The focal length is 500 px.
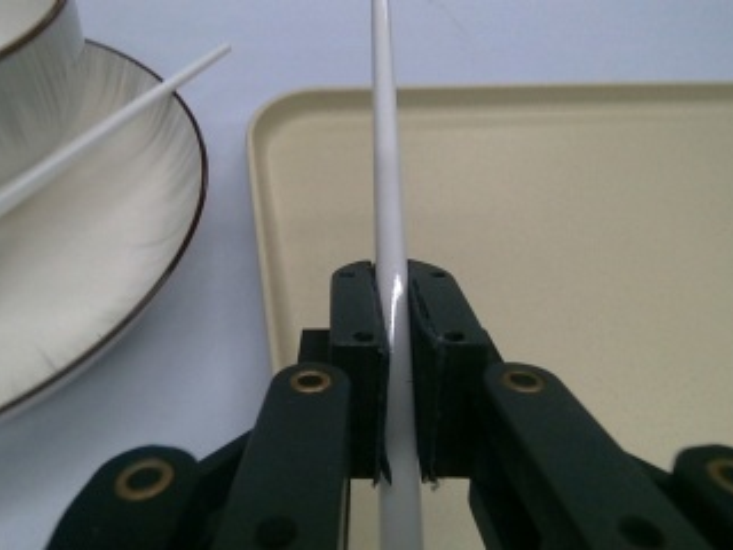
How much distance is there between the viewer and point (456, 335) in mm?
79

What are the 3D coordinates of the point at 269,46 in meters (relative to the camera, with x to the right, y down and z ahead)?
(-0.053, -0.123, 0.265)

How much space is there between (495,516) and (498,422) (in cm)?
1.4

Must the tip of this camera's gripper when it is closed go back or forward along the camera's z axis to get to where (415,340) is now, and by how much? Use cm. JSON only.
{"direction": "back", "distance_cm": 2.6}

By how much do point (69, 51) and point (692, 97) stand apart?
30.2 cm

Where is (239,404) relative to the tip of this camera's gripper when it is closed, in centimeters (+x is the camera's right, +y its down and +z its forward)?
(-4.1, 3.1, 3.3)

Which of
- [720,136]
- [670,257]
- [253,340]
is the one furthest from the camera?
[720,136]

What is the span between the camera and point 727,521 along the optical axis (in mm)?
52

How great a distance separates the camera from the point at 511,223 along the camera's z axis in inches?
8.17

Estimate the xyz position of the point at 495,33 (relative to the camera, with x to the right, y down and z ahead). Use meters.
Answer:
(0.078, -0.148, 0.307)

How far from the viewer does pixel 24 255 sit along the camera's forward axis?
0.159 m

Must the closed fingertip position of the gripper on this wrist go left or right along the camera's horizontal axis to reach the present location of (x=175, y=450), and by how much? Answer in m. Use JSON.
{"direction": "left", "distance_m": 0.026}

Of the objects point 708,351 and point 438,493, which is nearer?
point 438,493

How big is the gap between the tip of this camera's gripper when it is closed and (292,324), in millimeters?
57

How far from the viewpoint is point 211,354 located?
155mm

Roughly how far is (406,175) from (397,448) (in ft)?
0.499

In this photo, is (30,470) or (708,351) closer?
(30,470)

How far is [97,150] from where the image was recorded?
0.188 meters

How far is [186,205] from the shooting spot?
0.160m

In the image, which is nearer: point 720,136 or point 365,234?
point 365,234

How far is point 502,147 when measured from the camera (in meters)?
0.237

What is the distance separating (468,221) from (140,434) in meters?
0.142

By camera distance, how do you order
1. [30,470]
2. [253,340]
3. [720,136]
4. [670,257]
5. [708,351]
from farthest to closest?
1. [720,136]
2. [670,257]
3. [708,351]
4. [253,340]
5. [30,470]

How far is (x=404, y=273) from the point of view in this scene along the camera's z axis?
0.099 metres

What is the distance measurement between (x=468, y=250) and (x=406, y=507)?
0.130m

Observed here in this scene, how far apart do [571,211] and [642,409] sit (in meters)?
0.087

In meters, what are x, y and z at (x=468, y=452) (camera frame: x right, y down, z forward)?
(0.016, 0.028, 0.079)
